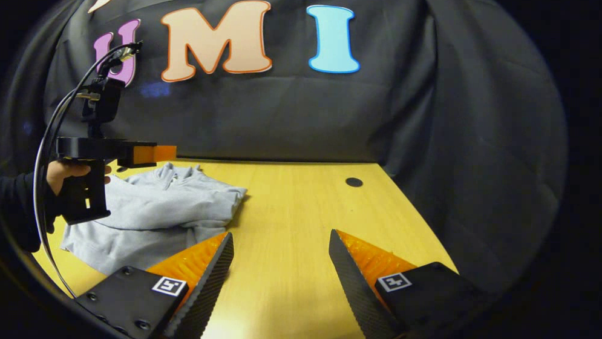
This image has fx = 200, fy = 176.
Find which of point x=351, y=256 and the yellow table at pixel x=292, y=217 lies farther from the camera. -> Probably the yellow table at pixel x=292, y=217.
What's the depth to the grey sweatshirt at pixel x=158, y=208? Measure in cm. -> Roughly 36.8 centimeters from the viewpoint.
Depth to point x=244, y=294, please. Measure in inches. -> Looks like 9.4 inches.
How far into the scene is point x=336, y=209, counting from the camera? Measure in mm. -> Maybe 458 millimeters.
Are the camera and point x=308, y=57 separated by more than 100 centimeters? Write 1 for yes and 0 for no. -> 0
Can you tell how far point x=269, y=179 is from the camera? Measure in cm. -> The camera is 57.6 centimeters from point x=269, y=179.
